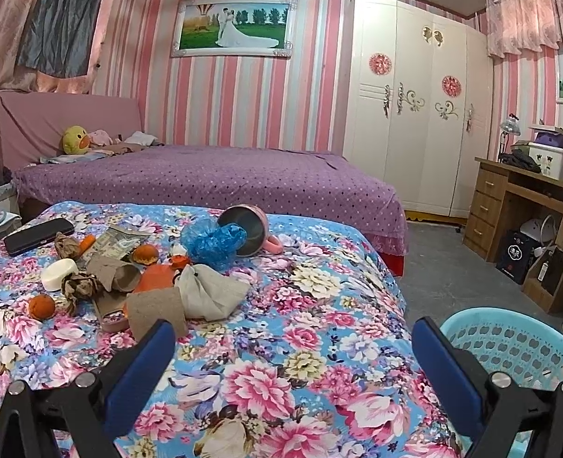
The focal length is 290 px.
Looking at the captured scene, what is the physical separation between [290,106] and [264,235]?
2.774m

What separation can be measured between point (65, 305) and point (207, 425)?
0.231 metres

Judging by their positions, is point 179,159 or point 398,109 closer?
point 179,159

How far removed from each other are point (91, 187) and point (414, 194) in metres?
2.567

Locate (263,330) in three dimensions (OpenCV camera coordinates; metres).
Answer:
(-0.019, 0.102, 0.278)

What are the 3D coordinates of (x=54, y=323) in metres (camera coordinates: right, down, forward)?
(-0.256, 0.102, 0.233)

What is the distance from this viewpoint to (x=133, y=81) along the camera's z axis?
271.2cm

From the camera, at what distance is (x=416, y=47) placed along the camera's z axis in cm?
207.2

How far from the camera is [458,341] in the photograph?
30.0cm

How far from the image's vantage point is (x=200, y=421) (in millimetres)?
173

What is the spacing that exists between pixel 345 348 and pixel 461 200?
9.483 feet

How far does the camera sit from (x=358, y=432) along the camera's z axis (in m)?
0.168

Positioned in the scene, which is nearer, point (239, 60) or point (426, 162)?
point (426, 162)

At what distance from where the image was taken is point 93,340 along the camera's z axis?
0.226m

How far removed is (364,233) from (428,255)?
965 millimetres

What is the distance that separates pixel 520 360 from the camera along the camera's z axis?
0.898ft

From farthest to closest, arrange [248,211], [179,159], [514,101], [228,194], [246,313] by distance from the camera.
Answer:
[514,101] → [179,159] → [228,194] → [248,211] → [246,313]

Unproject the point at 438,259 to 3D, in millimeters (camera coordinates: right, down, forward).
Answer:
(1061, 205, 1735)

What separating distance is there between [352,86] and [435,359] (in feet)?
8.387

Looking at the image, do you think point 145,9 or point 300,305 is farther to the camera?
point 145,9

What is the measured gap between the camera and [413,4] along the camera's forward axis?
2345 mm

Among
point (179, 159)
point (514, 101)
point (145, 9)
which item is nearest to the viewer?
point (179, 159)

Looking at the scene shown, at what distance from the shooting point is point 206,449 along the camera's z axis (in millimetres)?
150
